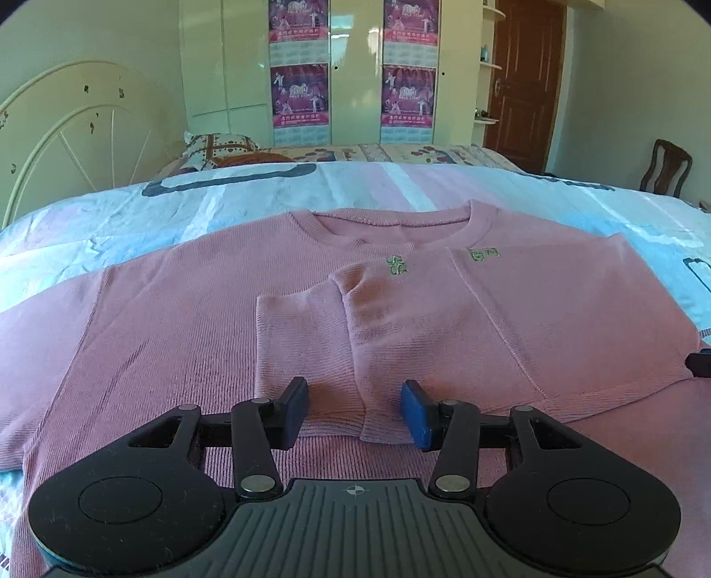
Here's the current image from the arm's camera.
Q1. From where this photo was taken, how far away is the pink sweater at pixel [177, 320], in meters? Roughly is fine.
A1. ~0.19m

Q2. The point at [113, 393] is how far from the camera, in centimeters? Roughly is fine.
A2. ~14cm

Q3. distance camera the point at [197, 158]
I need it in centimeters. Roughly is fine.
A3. ~123cm

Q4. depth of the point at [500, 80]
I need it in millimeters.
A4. ~2246mm

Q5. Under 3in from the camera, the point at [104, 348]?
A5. no

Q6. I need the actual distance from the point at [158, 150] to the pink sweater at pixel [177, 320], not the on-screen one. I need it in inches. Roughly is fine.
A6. ~67in

